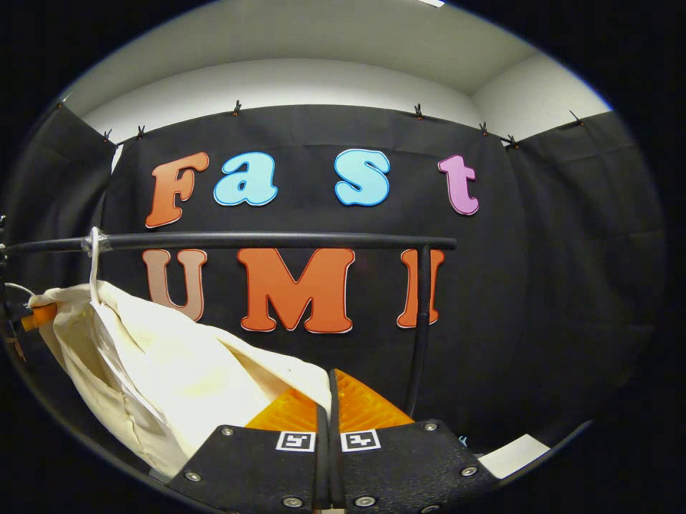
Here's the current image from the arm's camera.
Operator: Of the two, the rail seen at 264,240 and pixel 206,172, which is closest to the camera?
Robot: the rail seen at 264,240
Operator: Find out if pixel 389,155 is farther than 100 cm from the camera
Robot: no
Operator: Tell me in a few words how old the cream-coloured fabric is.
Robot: Can't tell from the photo.
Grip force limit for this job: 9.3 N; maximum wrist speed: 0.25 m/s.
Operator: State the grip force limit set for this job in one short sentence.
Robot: The grip force limit is 9.3 N.
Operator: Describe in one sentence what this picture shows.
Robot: A fisheye view shows a black gripper with orange fingertips next to cream-coloured fabric and a dark rail, with colourful letters spelling "Fast UMI" on a black curtain behind.
Operator: how far between pixel 212,308 and pixel 266,180
I need it in cm.
Robot: around 55.4 cm
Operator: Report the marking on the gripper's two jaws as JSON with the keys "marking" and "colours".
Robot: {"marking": "square fiducial-style tags", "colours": ["black", "white"]}
Operator: dist the rail seen at 264,240 to pixel 206,172? I need it in cm.
Robot: around 77.8 cm
